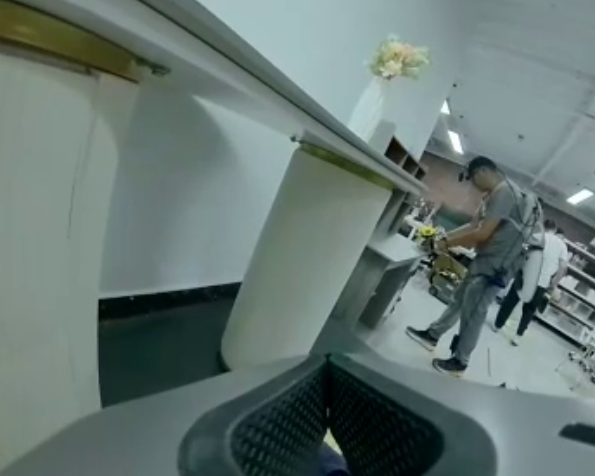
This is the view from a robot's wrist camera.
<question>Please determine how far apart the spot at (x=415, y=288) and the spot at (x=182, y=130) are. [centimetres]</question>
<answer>354.9 centimetres</answer>
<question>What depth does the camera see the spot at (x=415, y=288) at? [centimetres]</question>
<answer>343.3 centimetres</answer>
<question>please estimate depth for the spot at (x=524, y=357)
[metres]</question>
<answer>2.460 metres</answer>
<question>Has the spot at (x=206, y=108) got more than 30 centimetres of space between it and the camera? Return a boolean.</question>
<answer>true</answer>
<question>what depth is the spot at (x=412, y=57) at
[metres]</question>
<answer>0.514 metres</answer>
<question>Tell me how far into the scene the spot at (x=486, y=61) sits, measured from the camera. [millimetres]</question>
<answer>2192 millimetres</answer>
